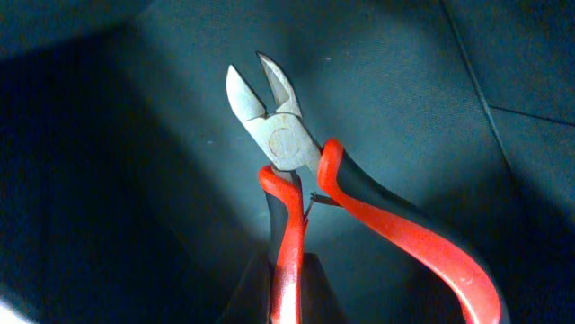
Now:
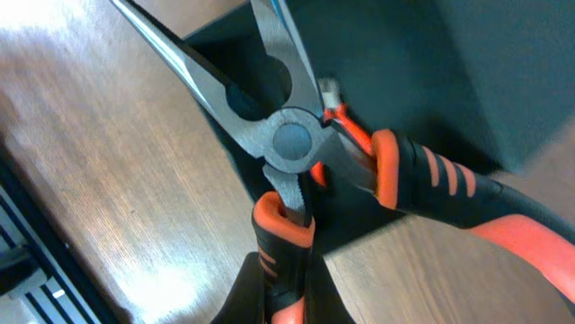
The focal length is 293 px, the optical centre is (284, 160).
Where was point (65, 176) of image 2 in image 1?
out of view
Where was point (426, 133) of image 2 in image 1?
[494, 186]
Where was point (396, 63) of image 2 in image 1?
[446, 55]
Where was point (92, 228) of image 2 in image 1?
out of view
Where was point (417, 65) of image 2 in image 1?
[499, 68]
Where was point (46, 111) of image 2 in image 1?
out of view
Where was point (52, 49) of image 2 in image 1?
out of view
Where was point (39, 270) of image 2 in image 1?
out of view
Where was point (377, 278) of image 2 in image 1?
out of view
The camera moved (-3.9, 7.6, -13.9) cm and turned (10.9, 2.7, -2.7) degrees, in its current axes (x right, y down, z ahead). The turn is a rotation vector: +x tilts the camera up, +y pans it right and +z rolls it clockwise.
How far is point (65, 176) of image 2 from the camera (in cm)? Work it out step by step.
Same point in image 1: out of view, so can't triangulate
Depth by eye ≈ 30.5 cm
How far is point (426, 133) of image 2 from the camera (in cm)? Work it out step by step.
Same point in image 1: (494, 186)
Lens distortion: small
Without the rotation = (494, 186) rotated by (-10.9, -2.7, 2.7) degrees = (479, 252)
Parallax in y = 252 - 133 = 119 px
Pixels from centre = 252 - 160 = 92 px
Depth = (focal length × move down - pixels from centre × move ahead) / parallax = (293 × 7.6 - 92 × (-13.9)) / 119 = (2226.8 - (-1278.8)) / 119 = 3505.6 / 119 = 29.5 cm
